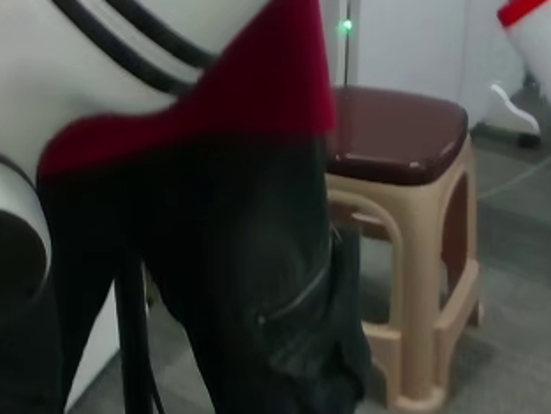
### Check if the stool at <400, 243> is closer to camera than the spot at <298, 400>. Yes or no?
no

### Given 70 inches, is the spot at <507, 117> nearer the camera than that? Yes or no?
no

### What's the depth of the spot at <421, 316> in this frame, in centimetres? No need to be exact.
approx. 178 centimetres

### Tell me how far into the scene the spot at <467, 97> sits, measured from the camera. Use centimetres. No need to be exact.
approx. 265 centimetres

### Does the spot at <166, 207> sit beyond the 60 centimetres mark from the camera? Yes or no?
yes

